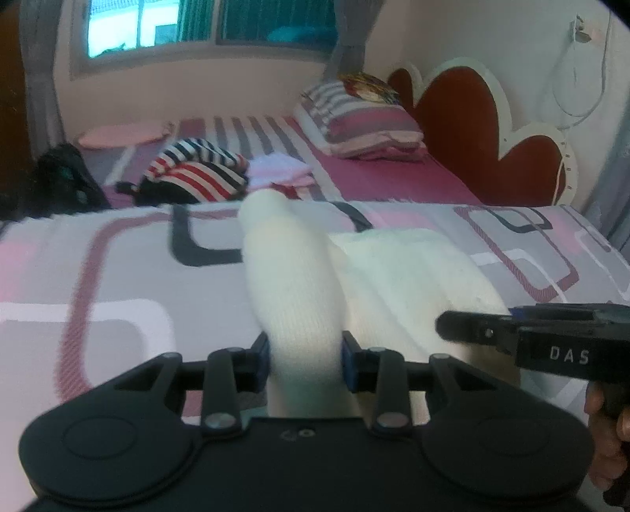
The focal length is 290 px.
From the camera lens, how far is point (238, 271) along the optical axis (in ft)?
0.936

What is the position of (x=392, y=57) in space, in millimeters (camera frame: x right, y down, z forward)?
(566, -1423, 1562)

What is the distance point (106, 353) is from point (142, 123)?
162.7 cm

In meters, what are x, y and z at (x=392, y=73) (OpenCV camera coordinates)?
(0.560, -1.298, 1.606)

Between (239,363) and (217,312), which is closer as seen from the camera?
(239,363)

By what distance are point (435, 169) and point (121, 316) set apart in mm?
1472

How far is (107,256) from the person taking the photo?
0.879ft

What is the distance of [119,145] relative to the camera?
1145 millimetres

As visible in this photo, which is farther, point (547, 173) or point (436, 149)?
point (436, 149)

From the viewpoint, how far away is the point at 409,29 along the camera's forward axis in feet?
4.625

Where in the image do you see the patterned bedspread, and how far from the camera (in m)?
(117, 284), 0.243 m

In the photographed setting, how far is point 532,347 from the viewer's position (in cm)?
11.8

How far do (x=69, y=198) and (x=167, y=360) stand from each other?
2.378 feet

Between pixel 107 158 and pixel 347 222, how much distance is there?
1266mm

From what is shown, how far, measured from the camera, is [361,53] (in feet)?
4.938

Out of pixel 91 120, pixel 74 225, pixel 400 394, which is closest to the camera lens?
pixel 400 394

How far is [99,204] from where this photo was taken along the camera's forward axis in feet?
2.074

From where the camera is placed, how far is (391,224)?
400 mm
